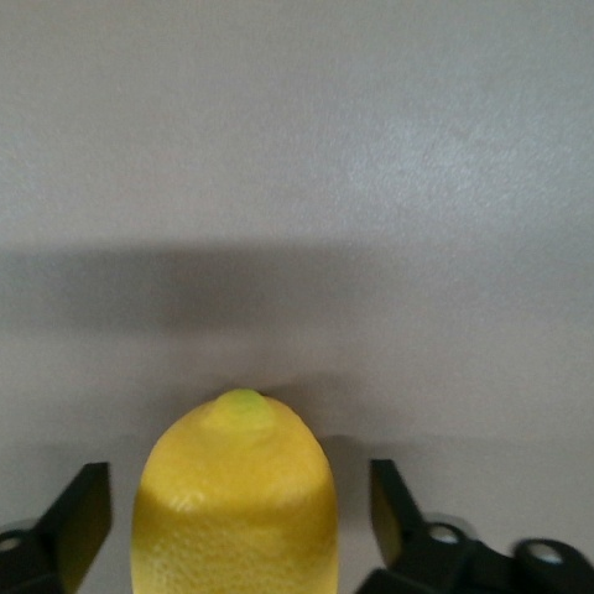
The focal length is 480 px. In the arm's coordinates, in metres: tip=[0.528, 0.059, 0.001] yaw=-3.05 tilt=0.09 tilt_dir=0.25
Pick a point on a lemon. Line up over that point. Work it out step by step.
Lemon: pixel (236, 504)
Going straight down, the gripper lands at: (240, 473)
Error right in the image ≈ 0.005 m
Error up in the image ≈ 0.012 m, after correcting for the viewing angle (in raw pixels, the point is below the landing spot)
Image right, in the arm's axes = (cos(yaw), sin(yaw)) = (cos(-3.05), sin(-3.05)) = (-0.996, -0.091)
Image up, in the arm's axes = (-sin(yaw), cos(yaw)) = (0.091, -0.996)
Move = error right × image right + error up × image up = 0.005 × (-0.996, -0.091) + 0.012 × (0.091, -0.996) = (-0.004, -0.012) m
Goal = tip + move = (0.528, 0.059) + (-0.004, -0.012) = (0.524, 0.047) m
Distance to move = √((-0.004)² + (-0.012)²) = 0.013 m
Lined up to begin with (within 0.02 m)? 0.013 < 0.02, so yes
